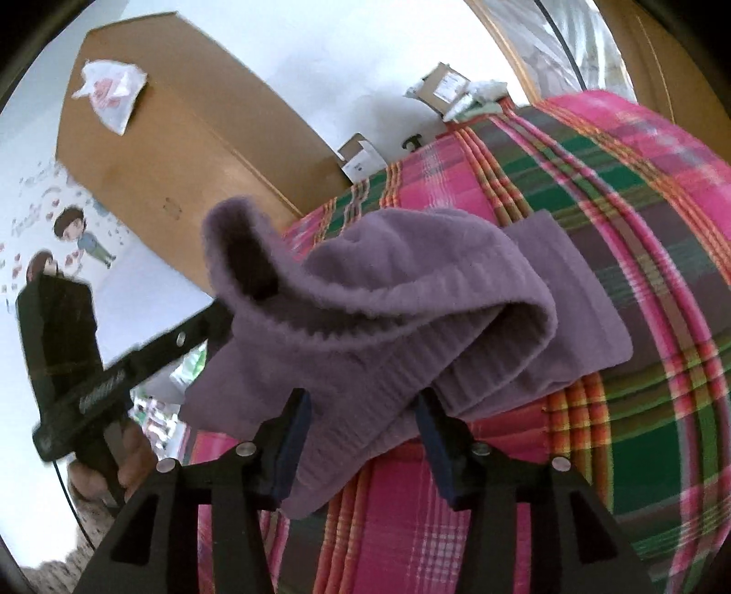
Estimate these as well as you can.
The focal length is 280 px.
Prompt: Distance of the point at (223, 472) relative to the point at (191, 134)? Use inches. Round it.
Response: 41 in

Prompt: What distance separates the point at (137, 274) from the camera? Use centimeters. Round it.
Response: 107 cm

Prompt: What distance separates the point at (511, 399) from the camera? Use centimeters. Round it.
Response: 11 cm

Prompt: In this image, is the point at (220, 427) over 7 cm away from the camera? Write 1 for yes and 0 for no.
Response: 1

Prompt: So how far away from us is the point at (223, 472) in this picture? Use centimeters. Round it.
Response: 6 cm

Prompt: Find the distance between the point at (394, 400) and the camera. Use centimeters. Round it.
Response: 11 cm

